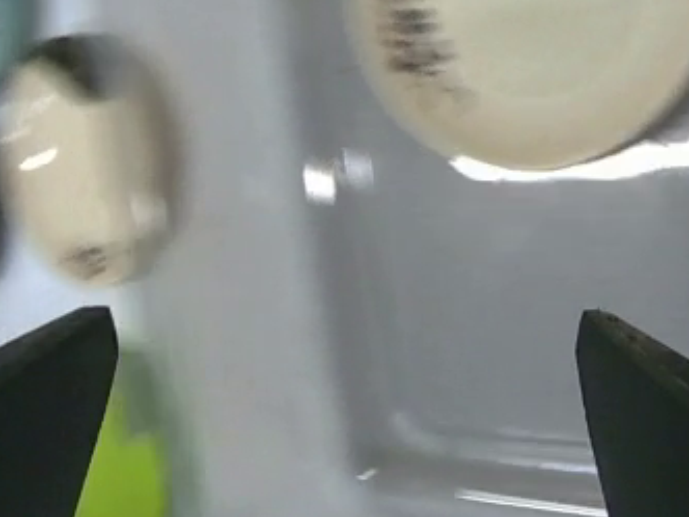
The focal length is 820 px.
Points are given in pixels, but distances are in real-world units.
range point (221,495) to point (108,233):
171 mm.
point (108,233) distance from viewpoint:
506 mm.
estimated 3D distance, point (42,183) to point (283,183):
209 mm.
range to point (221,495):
482 mm.
